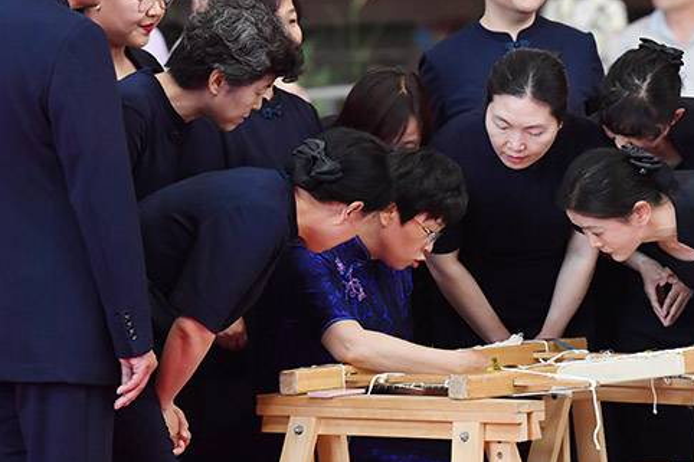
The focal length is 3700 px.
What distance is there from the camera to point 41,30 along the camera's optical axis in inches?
217

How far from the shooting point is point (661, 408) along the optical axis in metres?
7.44

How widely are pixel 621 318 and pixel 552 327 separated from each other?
0.26 metres

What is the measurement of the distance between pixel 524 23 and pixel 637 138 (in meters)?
1.03

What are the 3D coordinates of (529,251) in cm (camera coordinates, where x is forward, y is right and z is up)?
(745, 37, -4)

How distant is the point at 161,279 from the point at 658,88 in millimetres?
1396

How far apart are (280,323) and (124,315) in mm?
1349

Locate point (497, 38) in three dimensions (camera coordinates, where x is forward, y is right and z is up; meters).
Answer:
(8.11, 0.33, 0.42)

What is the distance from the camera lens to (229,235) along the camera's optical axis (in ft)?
19.2

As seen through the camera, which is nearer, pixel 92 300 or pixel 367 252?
pixel 92 300

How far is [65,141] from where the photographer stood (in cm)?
546

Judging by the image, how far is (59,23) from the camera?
218 inches

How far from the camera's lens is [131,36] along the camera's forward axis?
24.1 ft

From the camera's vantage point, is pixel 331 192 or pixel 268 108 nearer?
pixel 331 192

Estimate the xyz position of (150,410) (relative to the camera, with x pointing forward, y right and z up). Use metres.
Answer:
(6.00, -0.32, -0.29)

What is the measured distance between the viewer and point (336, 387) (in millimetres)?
6419

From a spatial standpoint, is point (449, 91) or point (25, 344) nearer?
point (25, 344)

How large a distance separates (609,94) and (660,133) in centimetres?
13

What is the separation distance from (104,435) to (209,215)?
0.41m

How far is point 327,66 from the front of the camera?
17.2 metres

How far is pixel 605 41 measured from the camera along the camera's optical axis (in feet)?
50.6
